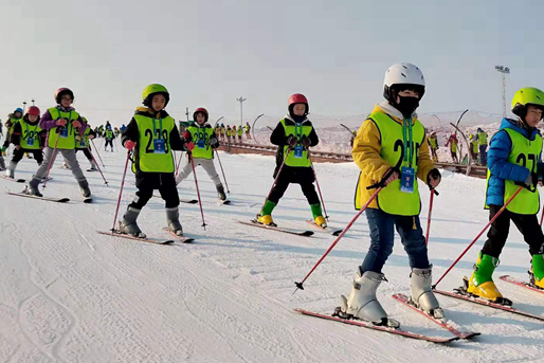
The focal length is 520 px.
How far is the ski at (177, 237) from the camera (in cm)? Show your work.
Edge pixels: (162, 229), (193, 242)
Actual size ≈ 43.4 cm
Size in pixels = √((193 − 162)² + (242 − 229)²) = 34 px
Distance = focal length × actual size / size in pixels = 520 × 43.4 / 34 = 663.8 cm
